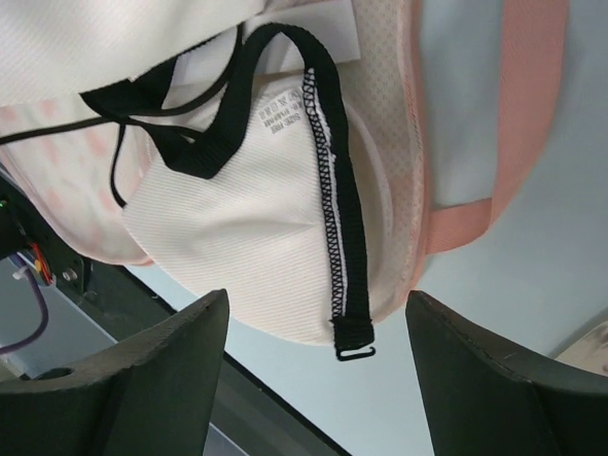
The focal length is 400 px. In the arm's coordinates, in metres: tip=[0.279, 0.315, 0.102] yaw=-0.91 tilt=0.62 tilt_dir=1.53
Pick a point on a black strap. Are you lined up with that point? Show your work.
Black strap: pixel (218, 143)
Where the gripper would land if lowered vertically: (355, 241)
Gap right in the picture ~ -0.074 m
Gap up in the picture ~ 0.035 m
Picture right, in the arm's axes = (cos(yaw), sin(yaw)) = (cos(-0.91), sin(-0.91)) = (0.614, -0.790)
Picture up, in the arm's axes = (-sin(yaw), cos(yaw)) = (0.790, 0.614)
Move = gap right * picture right + gap up * picture up = -0.074 * (0.614, -0.790) + 0.035 * (0.790, 0.614) = (-0.018, 0.080) m
New position = tip + move = (0.279, 0.315) + (-0.018, 0.080) = (0.261, 0.395) m
Distance to move = sqrt((-0.018)**2 + 0.080**2) = 0.082 m
Lined up (within 0.02 m)? 0.082 >= 0.02, so no
